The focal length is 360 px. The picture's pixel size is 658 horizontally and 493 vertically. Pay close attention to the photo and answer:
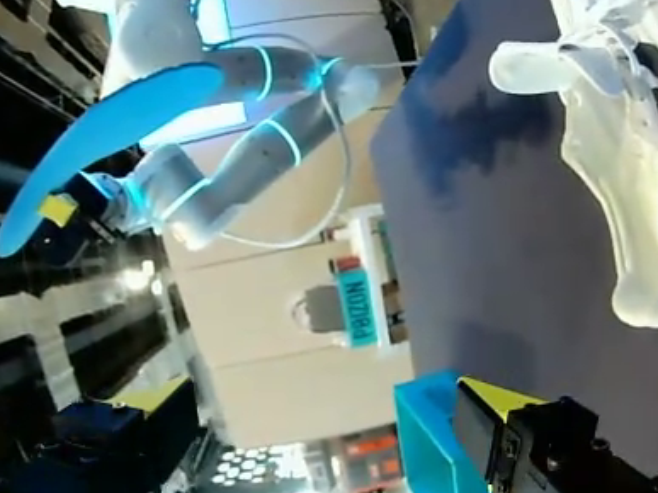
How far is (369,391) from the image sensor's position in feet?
8.69

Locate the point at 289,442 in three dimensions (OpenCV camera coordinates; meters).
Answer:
(-0.319, 1.610, 2.627)

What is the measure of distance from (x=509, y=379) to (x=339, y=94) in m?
0.57

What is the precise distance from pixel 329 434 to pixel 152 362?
17.041 ft

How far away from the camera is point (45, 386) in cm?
352.0

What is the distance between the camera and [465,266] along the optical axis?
61.5cm

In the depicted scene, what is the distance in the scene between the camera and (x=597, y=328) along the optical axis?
29.9 centimetres

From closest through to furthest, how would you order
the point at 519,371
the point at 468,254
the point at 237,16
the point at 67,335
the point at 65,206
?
1. the point at 65,206
2. the point at 519,371
3. the point at 468,254
4. the point at 237,16
5. the point at 67,335

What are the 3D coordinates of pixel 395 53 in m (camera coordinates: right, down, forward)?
(0.471, -1.368, 2.260)

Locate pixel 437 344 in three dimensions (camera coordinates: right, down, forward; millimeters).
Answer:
(266, 238, 828)

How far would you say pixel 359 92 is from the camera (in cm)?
61.1

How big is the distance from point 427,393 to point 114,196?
673 mm

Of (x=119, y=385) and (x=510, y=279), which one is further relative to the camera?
(x=119, y=385)

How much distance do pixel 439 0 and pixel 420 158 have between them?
1.62m

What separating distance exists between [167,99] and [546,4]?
1.232ft

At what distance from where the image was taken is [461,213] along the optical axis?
59.3 cm

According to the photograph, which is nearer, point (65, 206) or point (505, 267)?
point (65, 206)

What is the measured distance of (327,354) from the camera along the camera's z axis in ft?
8.43

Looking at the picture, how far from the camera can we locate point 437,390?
68.6 cm

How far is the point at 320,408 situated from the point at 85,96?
615.8 cm

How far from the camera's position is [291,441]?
2.63m

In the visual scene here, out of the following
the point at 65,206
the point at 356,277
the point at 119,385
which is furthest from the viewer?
the point at 119,385

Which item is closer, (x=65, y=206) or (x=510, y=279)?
(x=65, y=206)
